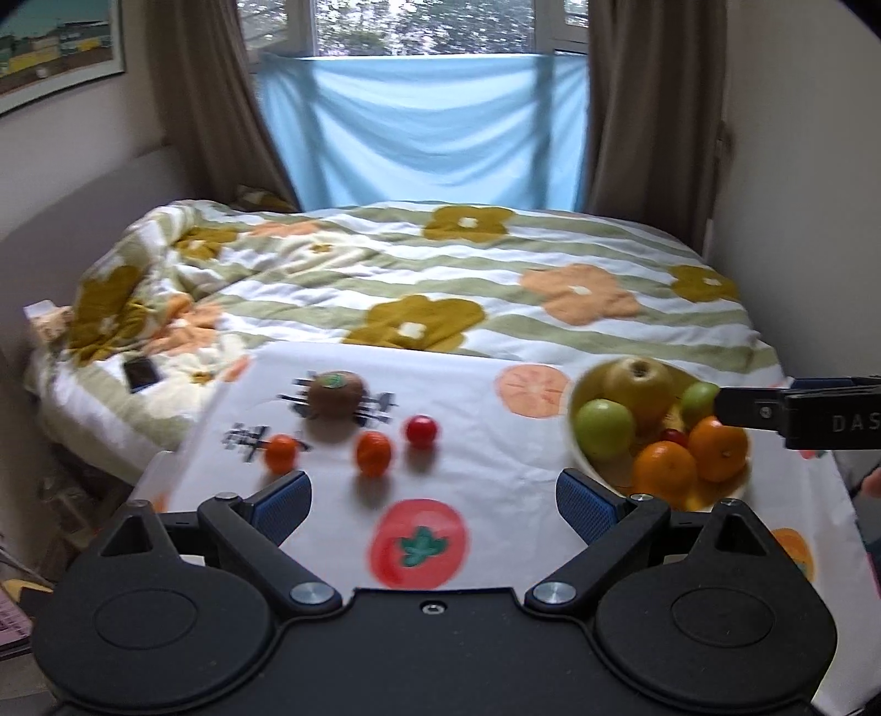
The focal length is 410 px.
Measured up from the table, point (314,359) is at 0.000 m.
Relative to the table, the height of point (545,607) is 0.236 m.
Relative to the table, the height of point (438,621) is 0.237 m.
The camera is 0.303 m above the table.
